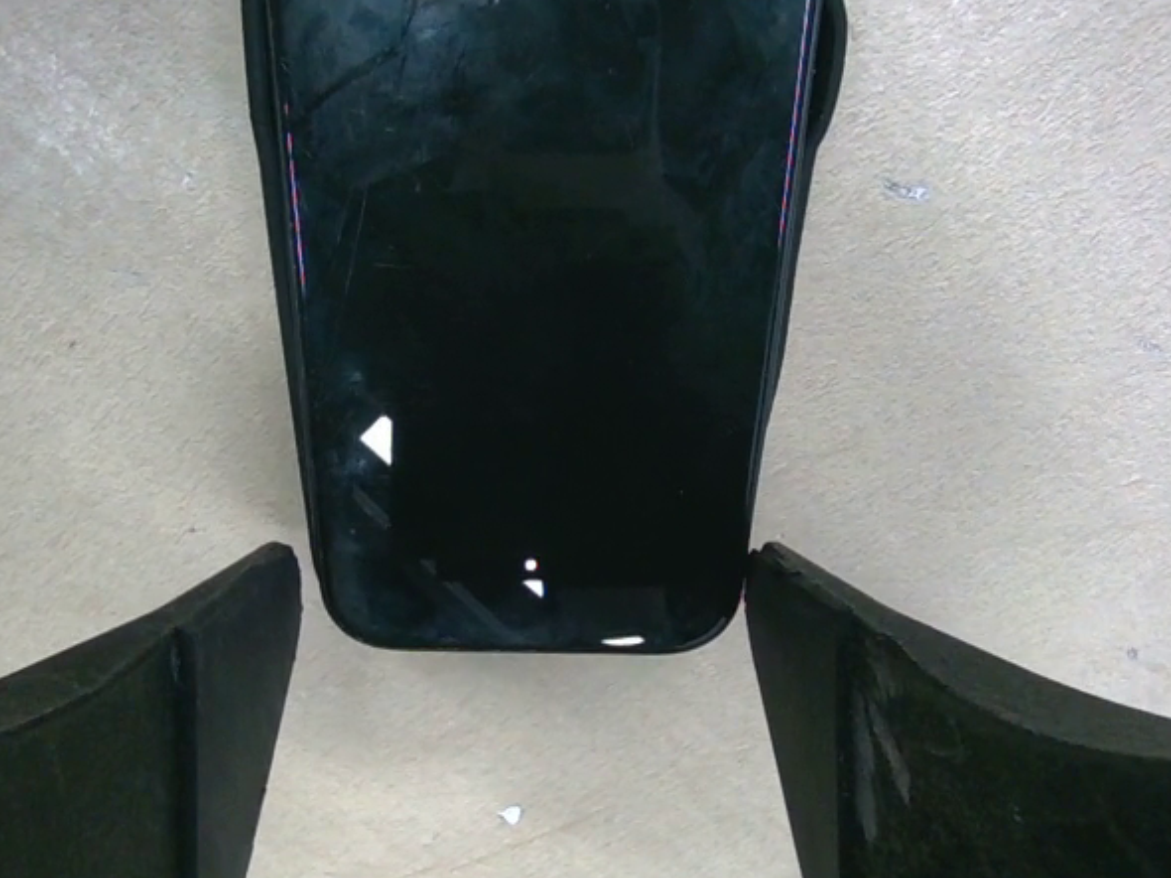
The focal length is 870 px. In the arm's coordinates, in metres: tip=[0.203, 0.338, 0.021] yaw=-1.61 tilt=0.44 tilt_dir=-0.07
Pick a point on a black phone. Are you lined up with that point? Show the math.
Black phone: at (536, 140)
Spot straight below the gripper: (522, 561)
Offset right in the image ≈ 0.002 m
Offset up in the image ≈ 0.069 m
Image right, in the arm's axes = (cos(yaw), sin(yaw)) = (cos(-1.61), sin(-1.61)) = (-0.039, -0.999)
Image up, in the arm's axes = (-sin(yaw), cos(yaw)) = (0.999, -0.039)
Move = offset right * image right + offset up * image up = 0.002 * (-0.039, -0.999) + 0.069 * (0.999, -0.039) = (0.069, -0.005) m
Goal = tip + move = (0.203, 0.338) + (0.069, -0.005) = (0.272, 0.333) m
Distance to move = sqrt(0.069^2 + (-0.005)^2) = 0.069 m
Lined up (within 0.02 m)? 0.069 >= 0.02, so no
